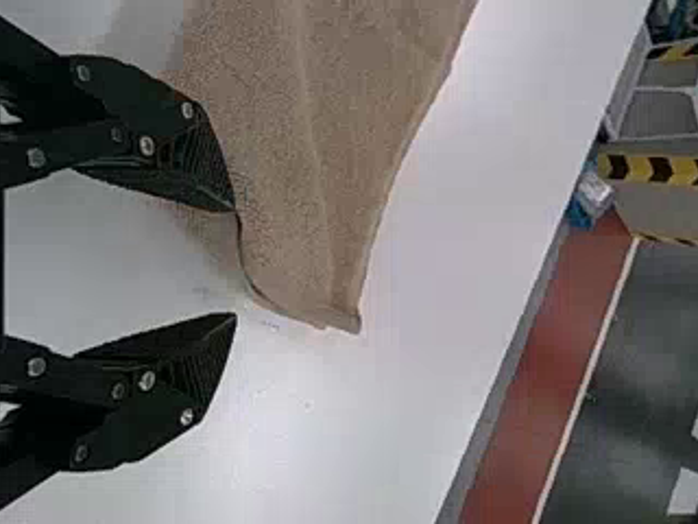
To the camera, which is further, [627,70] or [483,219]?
[627,70]

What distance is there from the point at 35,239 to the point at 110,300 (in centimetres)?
4.0

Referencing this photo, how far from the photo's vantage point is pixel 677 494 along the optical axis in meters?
5.280

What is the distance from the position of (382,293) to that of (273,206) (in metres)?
0.114

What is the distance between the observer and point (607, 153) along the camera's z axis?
2.174 metres

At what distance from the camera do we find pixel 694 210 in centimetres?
213.0

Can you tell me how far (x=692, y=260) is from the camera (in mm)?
3804

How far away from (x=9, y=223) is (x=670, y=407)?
5.435 metres

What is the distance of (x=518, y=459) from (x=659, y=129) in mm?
1747

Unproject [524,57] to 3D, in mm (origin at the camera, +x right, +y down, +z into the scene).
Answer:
(153, -178, 397)

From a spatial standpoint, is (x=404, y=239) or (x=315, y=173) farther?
(x=404, y=239)

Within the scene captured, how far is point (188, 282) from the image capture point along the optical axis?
0.255 metres

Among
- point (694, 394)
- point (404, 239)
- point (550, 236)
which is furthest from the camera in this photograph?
point (694, 394)

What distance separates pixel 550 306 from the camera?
223.0cm

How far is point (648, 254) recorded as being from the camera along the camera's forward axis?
118.98 inches

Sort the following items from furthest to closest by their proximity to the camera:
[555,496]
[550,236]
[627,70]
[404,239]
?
[555,496]
[627,70]
[550,236]
[404,239]

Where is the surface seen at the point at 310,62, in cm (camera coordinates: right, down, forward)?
(-2.1, -11.3, 27.0)

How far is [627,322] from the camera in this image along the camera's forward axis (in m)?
3.006

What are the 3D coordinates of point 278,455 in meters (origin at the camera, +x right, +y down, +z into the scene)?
(-0.045, 0.124, 0.310)

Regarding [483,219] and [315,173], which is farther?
[483,219]

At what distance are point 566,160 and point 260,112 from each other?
34.8 cm

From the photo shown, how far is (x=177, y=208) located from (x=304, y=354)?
12.1 centimetres

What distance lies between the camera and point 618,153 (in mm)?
2134
